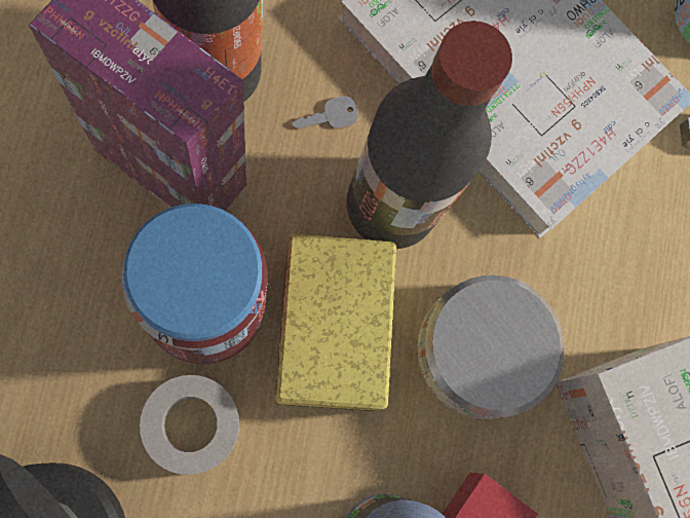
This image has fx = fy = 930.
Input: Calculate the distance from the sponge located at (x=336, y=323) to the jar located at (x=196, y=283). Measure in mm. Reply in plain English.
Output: Straight-line distance, the sponge located at (x=336, y=323) to the jar located at (x=196, y=283): 109 mm.
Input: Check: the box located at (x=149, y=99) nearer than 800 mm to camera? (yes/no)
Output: Yes.
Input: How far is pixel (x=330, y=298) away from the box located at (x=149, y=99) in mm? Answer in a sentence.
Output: A straight line from pixel (x=330, y=298) to the box located at (x=149, y=99) would be 181 mm long.
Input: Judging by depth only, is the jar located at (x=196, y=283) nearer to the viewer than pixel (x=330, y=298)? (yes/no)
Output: Yes.
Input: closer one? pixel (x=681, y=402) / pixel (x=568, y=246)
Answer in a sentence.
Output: Between pixel (x=681, y=402) and pixel (x=568, y=246), the one more in the foreground is pixel (x=681, y=402).
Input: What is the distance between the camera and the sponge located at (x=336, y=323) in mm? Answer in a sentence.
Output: The camera is separated from the sponge located at (x=336, y=323) by 544 mm.
